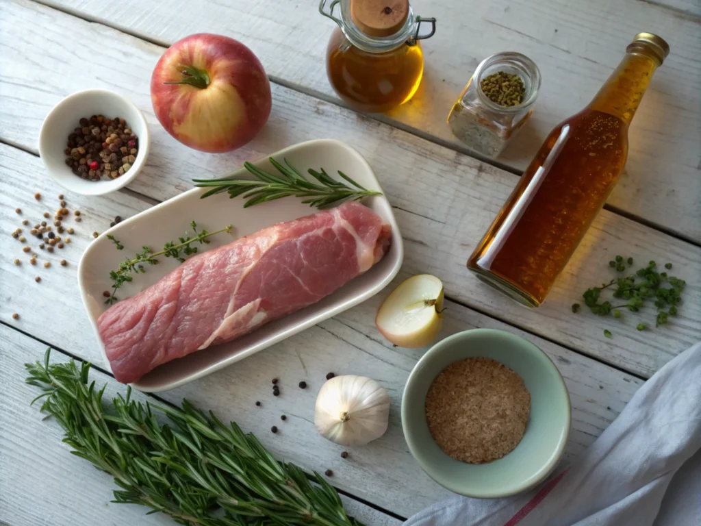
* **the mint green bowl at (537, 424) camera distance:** 55 centimetres.
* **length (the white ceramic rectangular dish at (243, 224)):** 23 centimetres.
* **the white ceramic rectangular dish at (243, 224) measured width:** 12 centimetres.
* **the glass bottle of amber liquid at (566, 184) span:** 19 centimetres.
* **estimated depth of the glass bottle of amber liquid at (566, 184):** 54 centimetres.
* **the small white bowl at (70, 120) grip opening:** 7 centimetres.
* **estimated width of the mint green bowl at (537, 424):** 11 centimetres.
